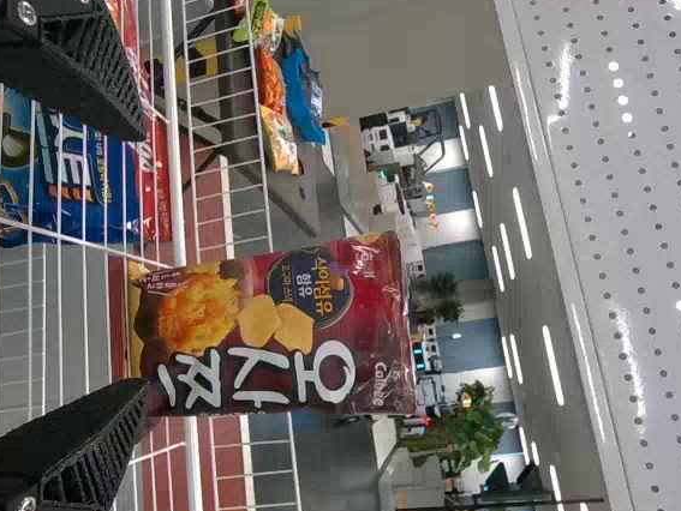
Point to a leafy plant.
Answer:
(469,424)

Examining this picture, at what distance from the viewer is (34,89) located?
0.392 ft

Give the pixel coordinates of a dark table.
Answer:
(230, 98)

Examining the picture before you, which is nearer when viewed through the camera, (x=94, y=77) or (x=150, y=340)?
(x=94, y=77)

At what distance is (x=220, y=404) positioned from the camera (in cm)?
36.9

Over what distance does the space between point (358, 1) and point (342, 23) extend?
0.099 m

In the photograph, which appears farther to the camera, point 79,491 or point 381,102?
point 381,102

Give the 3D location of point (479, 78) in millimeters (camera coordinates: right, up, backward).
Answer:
(669, 854, -2275)

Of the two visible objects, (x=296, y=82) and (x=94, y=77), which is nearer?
(x=94, y=77)

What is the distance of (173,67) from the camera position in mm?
520

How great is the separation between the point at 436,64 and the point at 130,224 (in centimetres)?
200.0

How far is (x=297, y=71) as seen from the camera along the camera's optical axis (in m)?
1.644

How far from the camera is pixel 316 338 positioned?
0.375m

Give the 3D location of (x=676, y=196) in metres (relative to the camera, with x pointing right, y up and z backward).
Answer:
(0.268, 0.048, -0.377)

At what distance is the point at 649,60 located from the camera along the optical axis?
1.303ft

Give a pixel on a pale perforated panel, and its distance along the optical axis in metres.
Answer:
[620, 212], 0.383 metres

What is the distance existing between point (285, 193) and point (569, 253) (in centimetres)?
119.7

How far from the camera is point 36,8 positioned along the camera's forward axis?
9.9cm

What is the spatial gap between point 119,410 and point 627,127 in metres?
0.429

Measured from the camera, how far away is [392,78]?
2.219 metres
